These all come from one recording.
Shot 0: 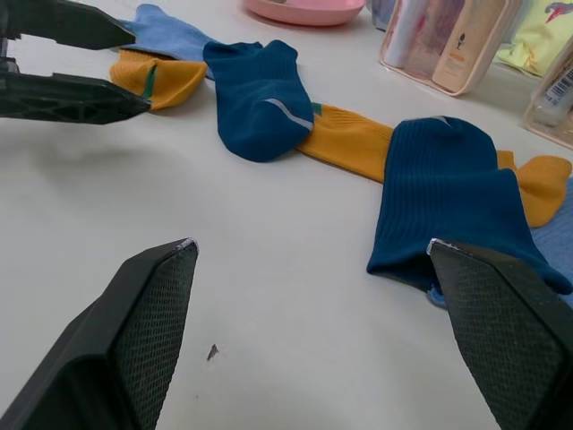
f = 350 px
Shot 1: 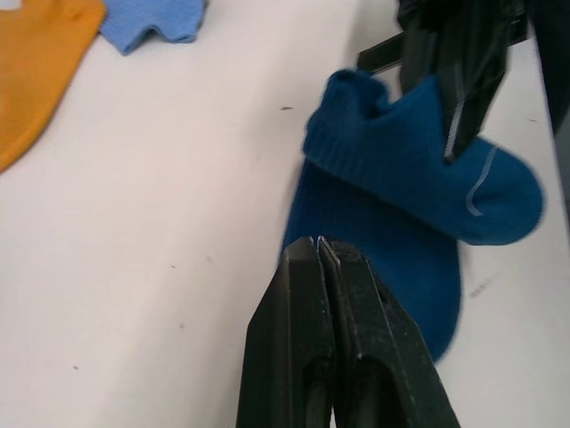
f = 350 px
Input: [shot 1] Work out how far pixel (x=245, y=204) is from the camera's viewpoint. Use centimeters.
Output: 18.7 cm
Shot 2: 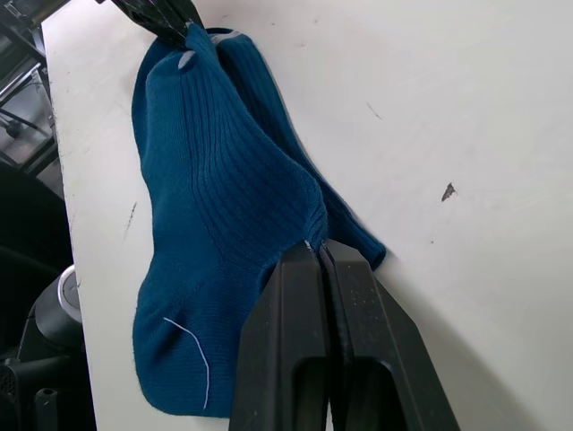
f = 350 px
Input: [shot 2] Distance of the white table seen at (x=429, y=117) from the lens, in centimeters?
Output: 12.9 cm
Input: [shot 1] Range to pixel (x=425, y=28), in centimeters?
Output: 13.2 cm
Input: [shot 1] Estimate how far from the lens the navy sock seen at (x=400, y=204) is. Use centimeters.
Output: 13.1 cm
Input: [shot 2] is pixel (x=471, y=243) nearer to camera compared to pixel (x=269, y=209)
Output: yes
